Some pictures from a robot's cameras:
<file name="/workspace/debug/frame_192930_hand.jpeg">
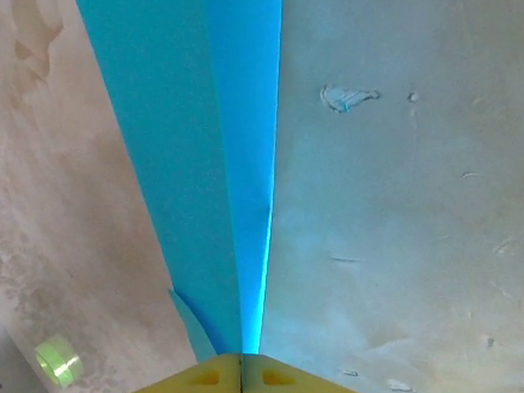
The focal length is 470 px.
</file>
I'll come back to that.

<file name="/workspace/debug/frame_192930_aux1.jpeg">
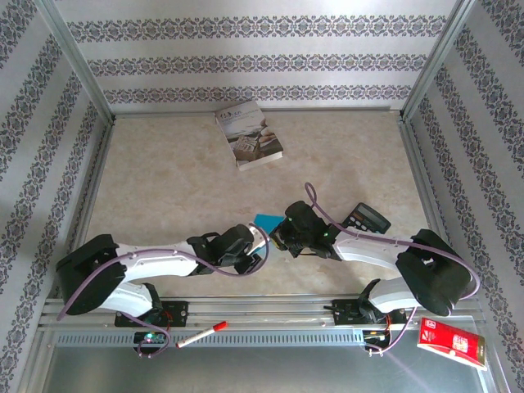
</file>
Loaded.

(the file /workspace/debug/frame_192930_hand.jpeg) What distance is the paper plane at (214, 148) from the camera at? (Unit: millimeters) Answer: approx. 123 mm
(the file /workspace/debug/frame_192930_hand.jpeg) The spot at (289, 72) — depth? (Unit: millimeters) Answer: approx. 103 mm
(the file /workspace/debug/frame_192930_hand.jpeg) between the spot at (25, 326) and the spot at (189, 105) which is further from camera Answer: the spot at (25, 326)
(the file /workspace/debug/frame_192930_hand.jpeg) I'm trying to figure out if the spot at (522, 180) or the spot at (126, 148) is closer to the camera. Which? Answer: the spot at (522, 180)
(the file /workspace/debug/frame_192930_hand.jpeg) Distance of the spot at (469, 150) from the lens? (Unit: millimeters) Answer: approx. 85 mm
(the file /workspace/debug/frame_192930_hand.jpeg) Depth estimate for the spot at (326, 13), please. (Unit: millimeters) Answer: approx. 90 mm
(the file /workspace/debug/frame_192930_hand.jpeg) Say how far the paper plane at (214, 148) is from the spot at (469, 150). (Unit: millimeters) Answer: approx. 62 mm
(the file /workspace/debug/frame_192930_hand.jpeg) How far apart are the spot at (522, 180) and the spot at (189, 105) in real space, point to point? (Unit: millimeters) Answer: approx. 79 mm
